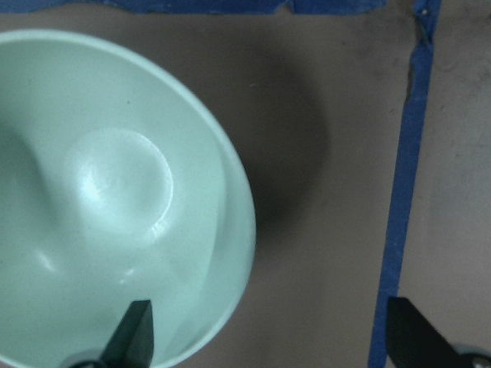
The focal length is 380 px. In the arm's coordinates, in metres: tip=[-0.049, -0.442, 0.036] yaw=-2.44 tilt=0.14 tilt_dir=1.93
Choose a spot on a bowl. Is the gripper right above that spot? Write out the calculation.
Bowl: at (113, 198)
Going straight down, the gripper lands at: (266, 266)
Offset right in the image ≈ -0.074 m
Offset up in the image ≈ 0.039 m
Image right, in the arm's axes = (cos(yaw), sin(yaw)) = (cos(-2.44), sin(-2.44)) = (-0.764, -0.645)
Image up, in the arm's axes = (-sin(yaw), cos(yaw)) = (0.645, -0.764)
Move = offset right · image right + offset up · image up = -0.074 · (-0.764, -0.645) + 0.039 · (0.645, -0.764) = (0.082, 0.018) m
Target = tip + move = (-0.049, -0.442) + (0.082, 0.018) = (0.033, -0.424) m
Length of the move = √(0.082² + 0.018²) = 0.084 m
Lined up (within 0.02 m)? 0.084 ≥ 0.02, so no
